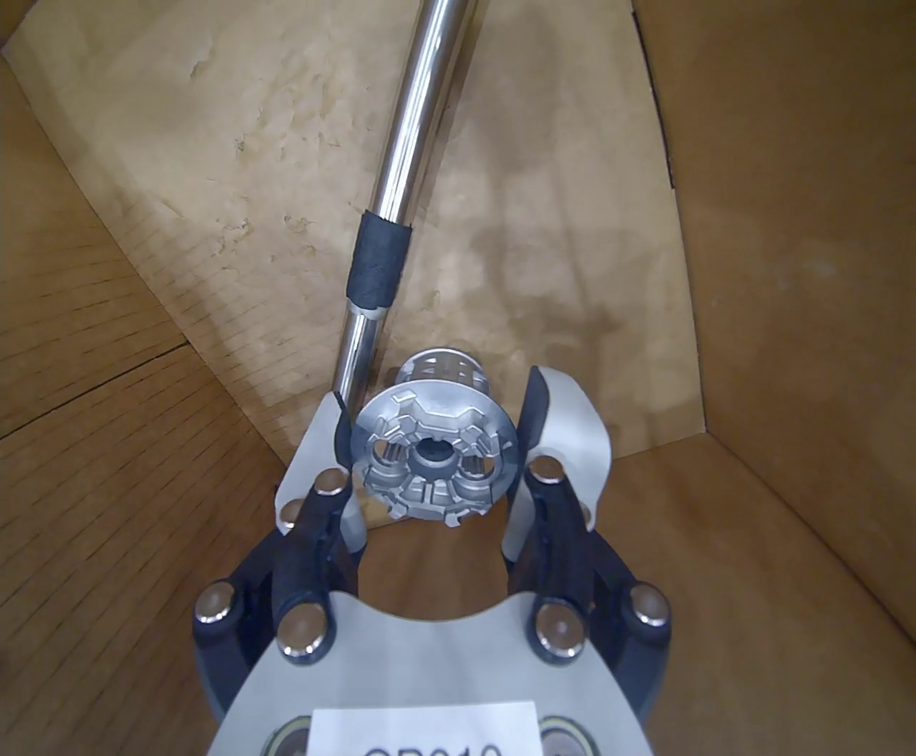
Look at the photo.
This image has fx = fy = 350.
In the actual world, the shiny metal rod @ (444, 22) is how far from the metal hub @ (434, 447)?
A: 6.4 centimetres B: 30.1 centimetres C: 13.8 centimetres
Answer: C
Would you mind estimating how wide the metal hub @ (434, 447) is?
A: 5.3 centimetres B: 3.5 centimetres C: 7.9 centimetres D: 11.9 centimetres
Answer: A
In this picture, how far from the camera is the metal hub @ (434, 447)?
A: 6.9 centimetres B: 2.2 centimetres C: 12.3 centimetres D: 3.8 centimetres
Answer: C
